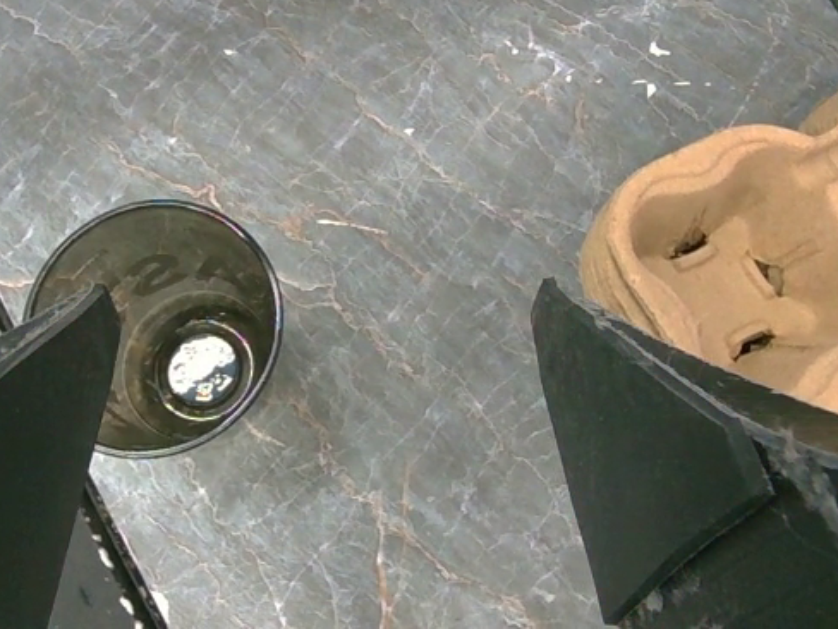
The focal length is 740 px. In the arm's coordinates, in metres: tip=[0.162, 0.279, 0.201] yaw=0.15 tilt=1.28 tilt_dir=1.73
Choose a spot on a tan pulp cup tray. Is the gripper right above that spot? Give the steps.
Tan pulp cup tray: pixel (787, 246)
Where the gripper would land: (336, 426)
Offset right in the picture ≈ 0.181 m
Offset up in the picture ≈ 0.063 m
Picture right, in the arm's axes = (cos(yaw), sin(yaw)) = (cos(0.15), sin(0.15)) = (0.989, 0.149)
Picture up, in the arm's axes = (-sin(yaw), cos(yaw)) = (-0.149, 0.989)
Move = offset right · picture right + offset up · picture up = 0.181 · (0.989, 0.149) + 0.063 · (-0.149, 0.989) = (0.170, 0.089) m
New position = tip + move = (0.162, 0.279) + (0.170, 0.089) = (0.332, 0.368) m
Length of the move = √(0.170² + 0.089²) = 0.192 m
Lined up (within 0.02 m)? 0.192 ≥ 0.02, so no
